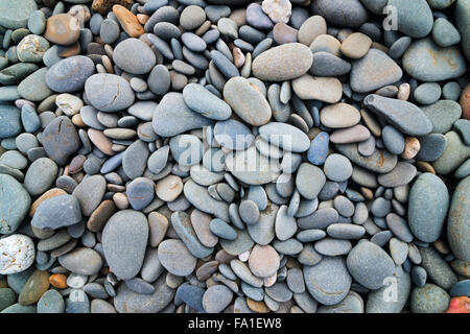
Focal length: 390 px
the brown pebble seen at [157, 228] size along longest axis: 2in
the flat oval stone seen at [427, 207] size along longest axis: 4in
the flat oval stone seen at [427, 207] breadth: 2in
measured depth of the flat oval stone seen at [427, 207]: 21in
